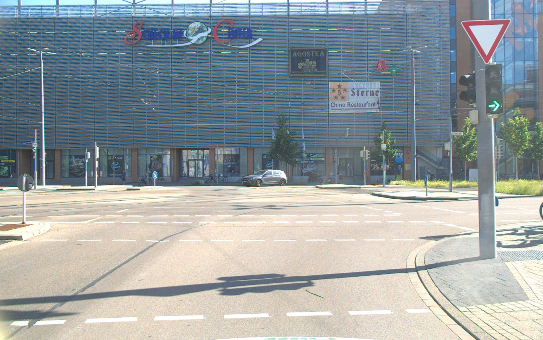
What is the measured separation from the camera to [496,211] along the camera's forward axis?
16429 millimetres

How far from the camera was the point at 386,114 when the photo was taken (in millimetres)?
62316

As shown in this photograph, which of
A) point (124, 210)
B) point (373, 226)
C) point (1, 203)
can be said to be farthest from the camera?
point (1, 203)

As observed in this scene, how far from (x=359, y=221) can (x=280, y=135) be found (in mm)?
40751

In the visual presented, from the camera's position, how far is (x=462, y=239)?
1014 centimetres

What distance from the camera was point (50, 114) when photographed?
63162mm

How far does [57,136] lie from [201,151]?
1973cm

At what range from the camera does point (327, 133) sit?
62.3 meters

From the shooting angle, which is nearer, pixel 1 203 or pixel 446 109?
pixel 1 203

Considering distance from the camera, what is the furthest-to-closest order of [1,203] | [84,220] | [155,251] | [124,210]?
[1,203]
[124,210]
[84,220]
[155,251]

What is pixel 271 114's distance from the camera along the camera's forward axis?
205ft

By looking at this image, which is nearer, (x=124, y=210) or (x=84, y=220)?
(x=84, y=220)

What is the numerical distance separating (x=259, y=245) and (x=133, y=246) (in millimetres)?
2510

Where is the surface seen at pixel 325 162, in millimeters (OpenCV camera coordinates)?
(6831, -657, 62990)

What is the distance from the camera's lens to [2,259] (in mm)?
7530

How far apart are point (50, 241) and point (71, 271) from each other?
298 centimetres

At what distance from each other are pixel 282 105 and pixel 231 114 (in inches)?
279

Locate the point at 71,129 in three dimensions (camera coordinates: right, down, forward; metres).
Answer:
(-28.18, -5.01, 62.88)

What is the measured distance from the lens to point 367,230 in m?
11.6

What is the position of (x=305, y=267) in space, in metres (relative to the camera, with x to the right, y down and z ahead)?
(0.48, 1.54, 7.35)

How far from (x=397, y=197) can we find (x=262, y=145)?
40.0m

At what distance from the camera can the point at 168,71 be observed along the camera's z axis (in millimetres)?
62676
